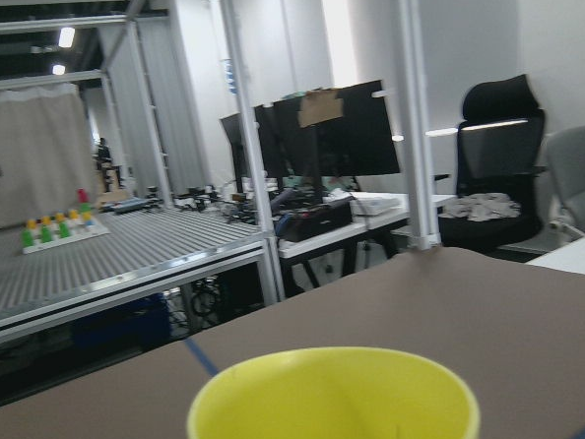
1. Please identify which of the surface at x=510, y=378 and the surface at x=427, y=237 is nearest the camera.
surface at x=510, y=378
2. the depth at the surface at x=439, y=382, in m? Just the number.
0.130
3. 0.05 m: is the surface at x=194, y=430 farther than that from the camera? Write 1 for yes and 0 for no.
1
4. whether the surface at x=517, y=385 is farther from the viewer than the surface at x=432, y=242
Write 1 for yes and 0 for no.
0
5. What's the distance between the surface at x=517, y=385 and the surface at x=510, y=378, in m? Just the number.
0.011
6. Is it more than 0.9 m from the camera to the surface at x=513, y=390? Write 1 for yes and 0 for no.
0
